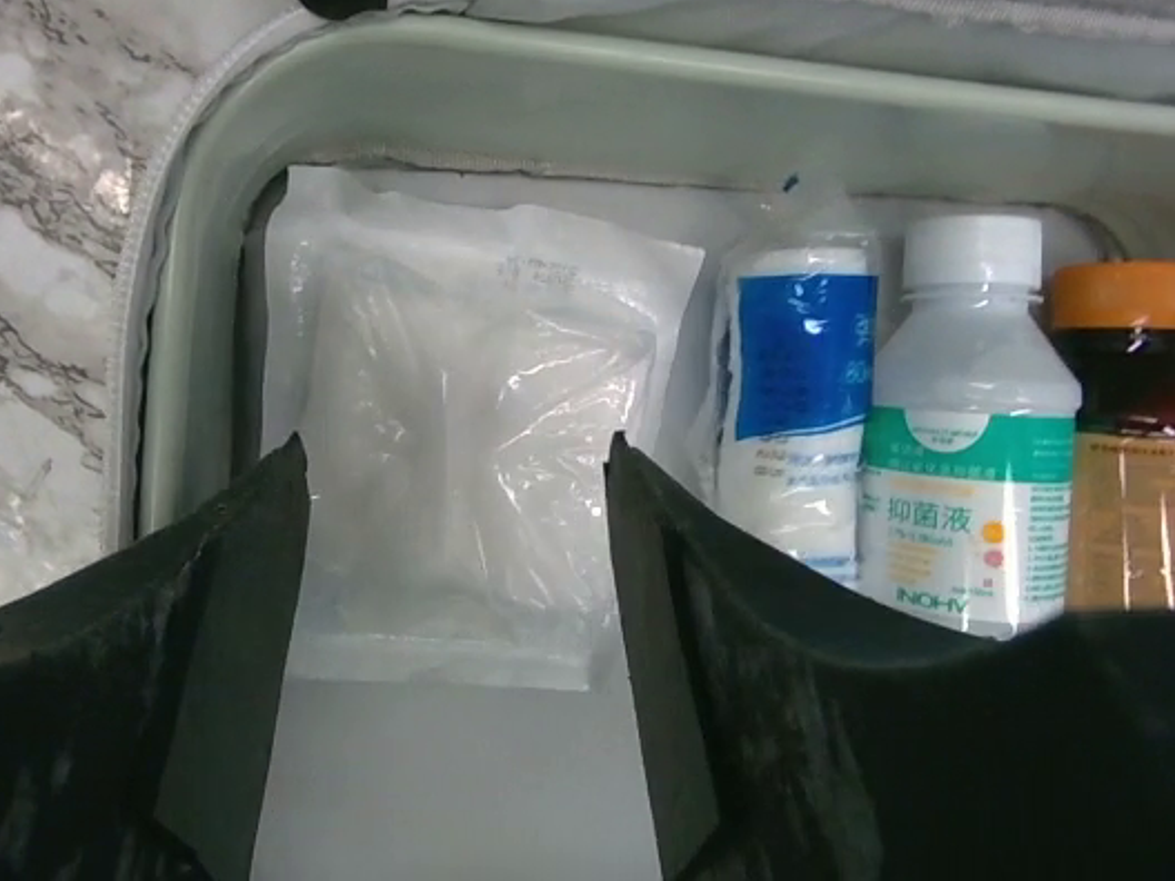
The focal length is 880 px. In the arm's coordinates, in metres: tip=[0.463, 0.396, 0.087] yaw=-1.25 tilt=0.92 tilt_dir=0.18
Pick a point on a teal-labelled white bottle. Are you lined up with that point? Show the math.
Teal-labelled white bottle: pixel (966, 452)
Where the gripper would land if it went straight down: (430, 450)
Gap right in the picture ≈ 0.114 m
Gap up in the picture ≈ -0.002 m
Picture right, in the arm's axes = (cos(yaw), sin(yaw)) = (cos(-1.25), sin(-1.25)) = (0.315, -0.949)
Picture up, in the arm's axes = (-sin(yaw), cos(yaw)) = (0.949, 0.315)
Move = gap right × picture right + gap up × picture up = 0.114 × (0.315, -0.949) + (-0.002) × (0.949, 0.315) = (0.034, -0.109) m
Goal = tip + move = (0.463, 0.396) + (0.034, -0.109) = (0.497, 0.287) m
Distance to move = √(0.034² + (-0.109)²) = 0.114 m
Lined up (within 0.02 m)? 0.114 ≥ 0.02, so no
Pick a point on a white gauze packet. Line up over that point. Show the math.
White gauze packet: pixel (463, 357)
Where the gripper would land if it went straight down: (430, 450)
Gap right in the picture ≈ 0.008 m
Gap up in the picture ≈ 0.020 m
Picture right, in the arm's axes = (cos(yaw), sin(yaw)) = (cos(-1.25), sin(-1.25)) = (0.315, -0.949)
Picture up, in the arm's axes = (-sin(yaw), cos(yaw)) = (0.949, 0.315)
Move = gap right × picture right + gap up × picture up = 0.008 × (0.315, -0.949) + 0.020 × (0.949, 0.315) = (0.022, -0.001) m
Goal = tip + move = (0.463, 0.396) + (0.022, -0.001) = (0.485, 0.395) m
Distance to move = √(0.022² + (-0.001)²) = 0.022 m
Already lined up (within 0.02 m)? 0.022 ≥ 0.02, so no
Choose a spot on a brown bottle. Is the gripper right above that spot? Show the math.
Brown bottle: pixel (1124, 314)
Where the gripper would land if it went straight down: (430, 450)
Gap right in the picture ≈ 0.164 m
Gap up in the picture ≈ 0.029 m
Picture right, in the arm's axes = (cos(yaw), sin(yaw)) = (cos(-1.25), sin(-1.25)) = (0.315, -0.949)
Picture up, in the arm's axes = (-sin(yaw), cos(yaw)) = (0.949, 0.315)
Move = gap right × picture right + gap up × picture up = 0.164 × (0.315, -0.949) + 0.029 × (0.949, 0.315) = (0.079, -0.147) m
Goal = tip + move = (0.463, 0.396) + (0.079, -0.147) = (0.542, 0.249) m
Distance to move = √(0.079² + (-0.147)²) = 0.167 m
Lined up (within 0.02 m)? 0.167 ≥ 0.02, so no
